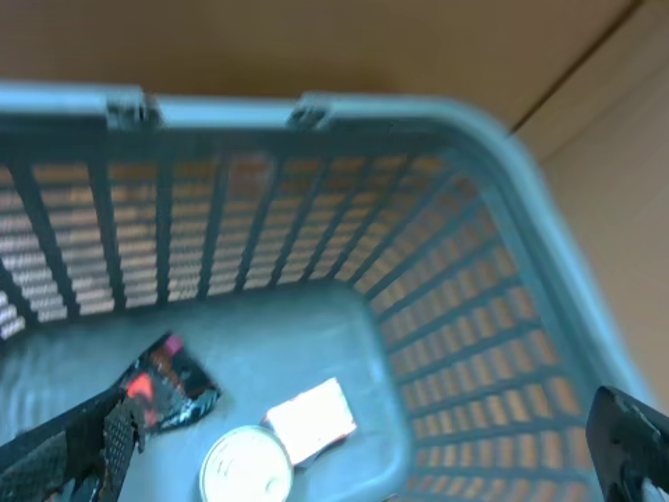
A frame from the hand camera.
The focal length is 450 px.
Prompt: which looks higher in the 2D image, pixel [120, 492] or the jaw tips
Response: the jaw tips

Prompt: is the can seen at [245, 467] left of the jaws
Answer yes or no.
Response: yes

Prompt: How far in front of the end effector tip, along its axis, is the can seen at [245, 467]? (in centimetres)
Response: 19.5 cm

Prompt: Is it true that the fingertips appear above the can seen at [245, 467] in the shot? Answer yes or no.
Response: yes

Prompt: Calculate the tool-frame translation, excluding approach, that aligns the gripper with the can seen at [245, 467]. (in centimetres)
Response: left by 10.0 cm and down by 26.5 cm

